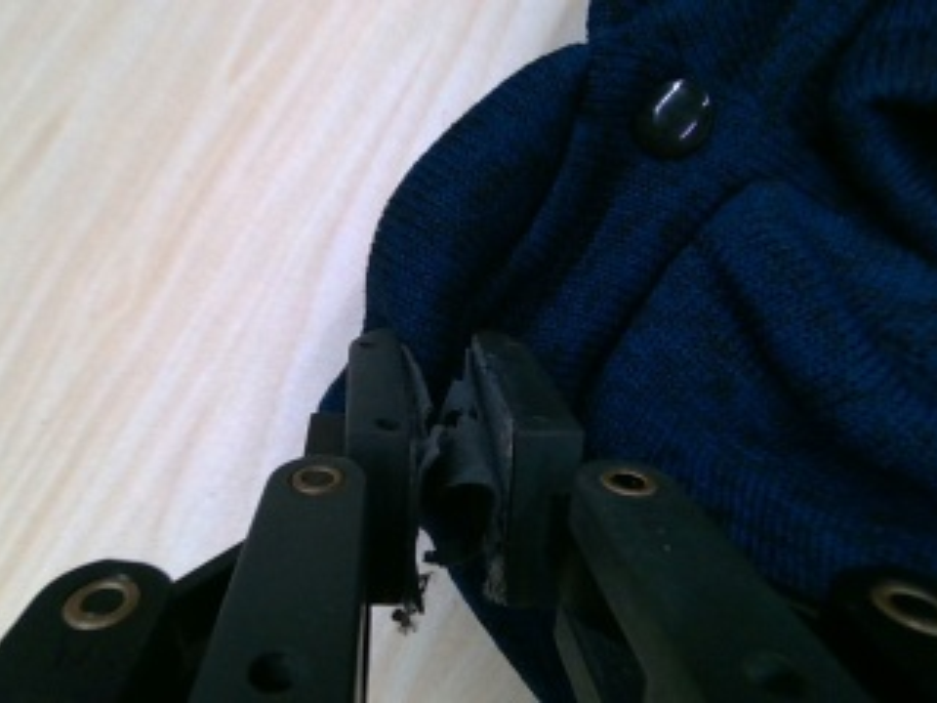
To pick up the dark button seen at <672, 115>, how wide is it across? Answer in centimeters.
1.2 cm.
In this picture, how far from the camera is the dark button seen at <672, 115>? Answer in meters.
0.116 m.
